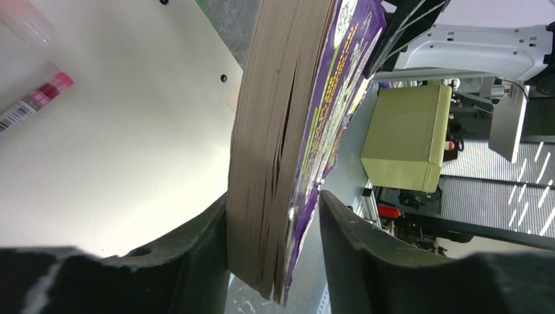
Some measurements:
Camera-to-surface at 501,115 range? 97.5 centimetres
Camera-to-surface at 396,47 range? 22.2 centimetres
Camera-to-surface at 269,50 range? 9.0 centimetres
Camera-to-surface at 302,151 range? 9.8 centimetres
Camera-to-surface at 227,19 range? 32.8 centimetres
Camera-to-surface at 324,294 range? 64.9 centimetres
At what distance from the camera does the surface at 76,156 appear? 20.1 centimetres
